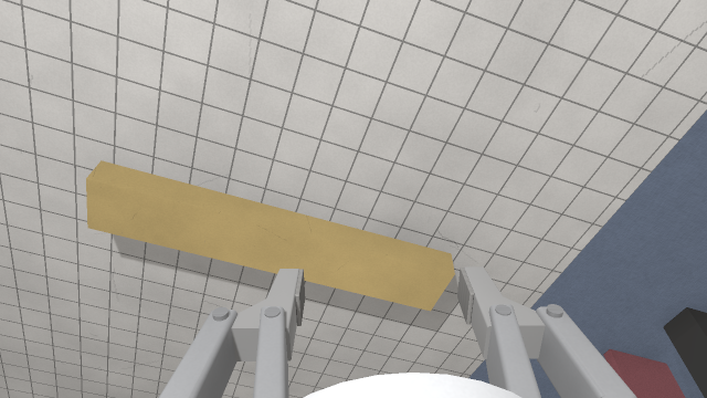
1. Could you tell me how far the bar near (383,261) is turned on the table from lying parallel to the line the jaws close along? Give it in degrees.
18 degrees
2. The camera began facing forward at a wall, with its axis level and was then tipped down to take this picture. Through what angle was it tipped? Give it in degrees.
52 degrees
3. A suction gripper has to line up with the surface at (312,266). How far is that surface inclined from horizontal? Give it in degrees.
0 degrees
